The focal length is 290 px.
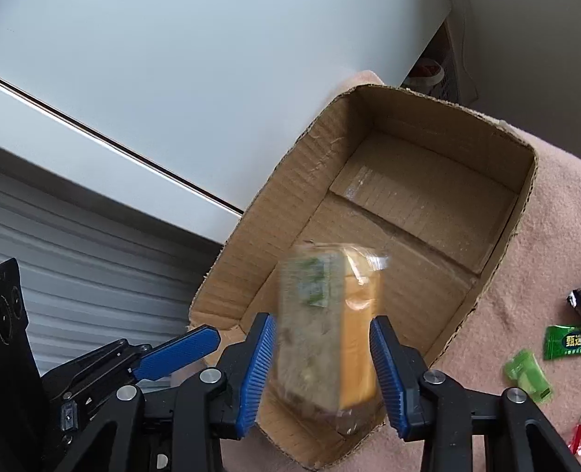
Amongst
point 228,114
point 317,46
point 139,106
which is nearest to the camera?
point 139,106

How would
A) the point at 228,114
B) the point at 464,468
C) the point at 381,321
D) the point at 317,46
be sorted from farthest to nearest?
1. the point at 317,46
2. the point at 228,114
3. the point at 381,321
4. the point at 464,468

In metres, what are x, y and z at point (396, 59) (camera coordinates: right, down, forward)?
(0.165, -0.296, 0.385)

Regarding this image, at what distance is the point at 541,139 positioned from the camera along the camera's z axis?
54.4 cm

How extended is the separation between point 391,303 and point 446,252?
57 millimetres

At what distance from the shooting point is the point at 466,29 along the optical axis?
43.6 centimetres

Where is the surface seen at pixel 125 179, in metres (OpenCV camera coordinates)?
(-0.145, -0.050, 0.218)

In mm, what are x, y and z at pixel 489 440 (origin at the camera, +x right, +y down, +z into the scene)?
(56, 59, 51)

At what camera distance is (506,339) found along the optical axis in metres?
0.149

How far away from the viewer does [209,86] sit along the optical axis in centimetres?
23.8

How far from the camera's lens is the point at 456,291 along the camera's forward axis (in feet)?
0.585

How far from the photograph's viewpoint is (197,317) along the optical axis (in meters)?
0.239

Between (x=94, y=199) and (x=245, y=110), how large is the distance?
0.224 metres

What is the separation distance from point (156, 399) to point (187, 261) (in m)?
0.418

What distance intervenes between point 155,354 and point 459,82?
87.0cm

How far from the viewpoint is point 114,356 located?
5.69 inches

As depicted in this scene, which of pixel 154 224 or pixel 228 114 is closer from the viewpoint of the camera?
pixel 228 114

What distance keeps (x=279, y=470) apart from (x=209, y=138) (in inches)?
13.00

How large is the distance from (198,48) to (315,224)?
20.2 centimetres

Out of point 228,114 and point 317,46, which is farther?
point 317,46

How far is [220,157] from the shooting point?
283mm

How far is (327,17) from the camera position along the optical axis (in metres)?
0.272

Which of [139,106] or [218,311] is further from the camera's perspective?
[218,311]
